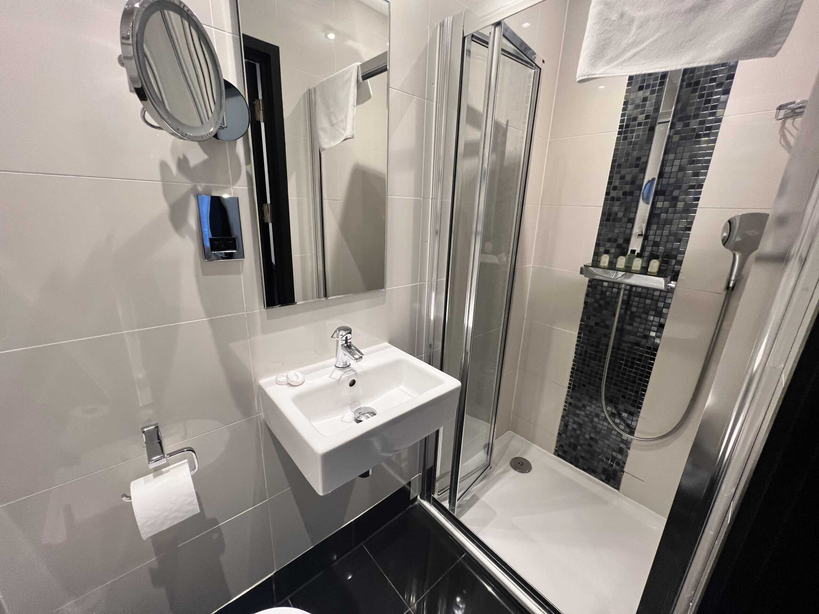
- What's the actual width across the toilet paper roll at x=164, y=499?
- 10.0 cm.
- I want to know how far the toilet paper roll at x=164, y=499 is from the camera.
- 66.9 cm.
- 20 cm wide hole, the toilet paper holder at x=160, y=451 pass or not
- Yes.
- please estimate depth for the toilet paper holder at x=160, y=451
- 70.2 cm.
